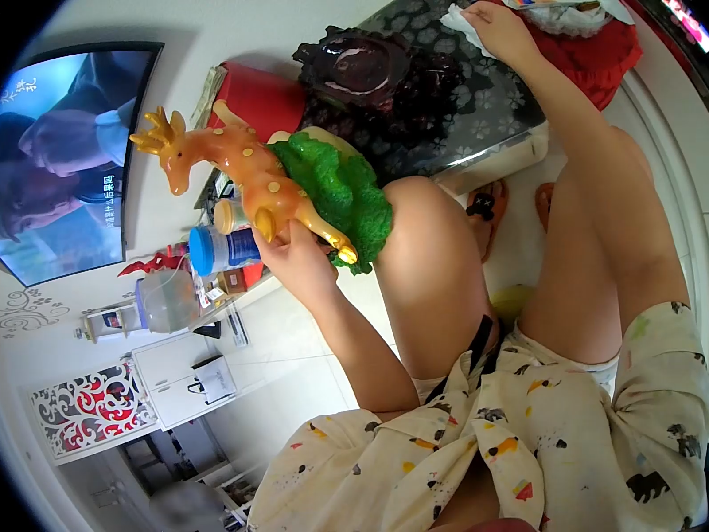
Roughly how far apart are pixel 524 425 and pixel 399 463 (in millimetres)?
130

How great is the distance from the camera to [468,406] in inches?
11.12

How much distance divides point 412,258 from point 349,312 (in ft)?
0.33

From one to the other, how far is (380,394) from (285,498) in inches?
7.78

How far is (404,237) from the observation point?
32.3cm

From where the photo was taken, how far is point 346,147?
422 mm

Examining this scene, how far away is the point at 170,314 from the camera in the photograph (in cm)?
111.3

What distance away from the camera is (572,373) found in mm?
201

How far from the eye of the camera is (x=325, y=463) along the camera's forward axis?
0.22 meters

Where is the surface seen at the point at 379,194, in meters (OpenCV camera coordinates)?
(0.028, -0.082, 0.303)

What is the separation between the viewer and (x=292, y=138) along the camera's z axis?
26.9 centimetres

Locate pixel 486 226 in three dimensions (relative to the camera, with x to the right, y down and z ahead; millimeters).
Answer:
(344, -106, 652)

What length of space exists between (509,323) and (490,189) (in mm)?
389

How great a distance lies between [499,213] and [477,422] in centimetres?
58.4

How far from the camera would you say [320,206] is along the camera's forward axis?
0.944 ft

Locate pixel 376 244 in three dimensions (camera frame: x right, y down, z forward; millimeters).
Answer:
(27, -26, 328)

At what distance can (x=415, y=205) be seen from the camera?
317mm
